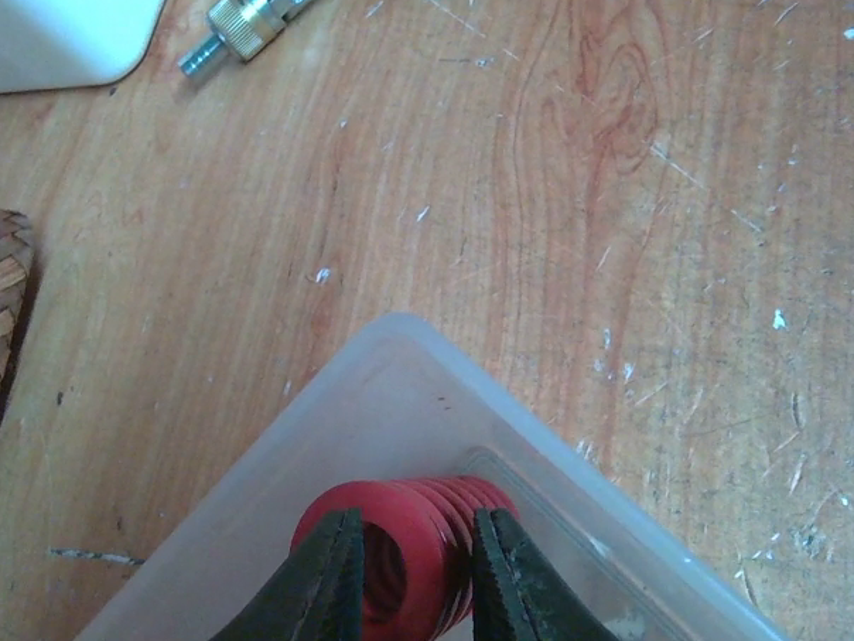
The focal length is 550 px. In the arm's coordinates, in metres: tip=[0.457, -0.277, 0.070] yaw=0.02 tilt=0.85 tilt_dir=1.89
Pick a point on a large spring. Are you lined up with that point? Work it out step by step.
Large spring: at (439, 498)
Where the gripper would land if lowered straight down: (415, 533)
Error right in the image ≈ 0.005 m
Error up in the image ≈ 0.006 m
Image right, in the arm's axes = (cos(yaw), sin(yaw)) = (cos(0.02), sin(0.02)) = (1.000, 0.020)
Image up, in the arm's axes = (-sin(yaw), cos(yaw)) = (-0.020, 1.000)
Move = error right × image right + error up × image up = 0.005 × (1.000, 0.020) + 0.006 × (-0.020, 1.000) = (0.005, 0.006) m
Goal = tip + move = (0.457, -0.277) + (0.005, 0.006) = (0.462, -0.271) m
Length of the move = √(0.005² + 0.006²) = 0.008 m
Lined up (within 0.02 m)? 0.008 < 0.02, so yes
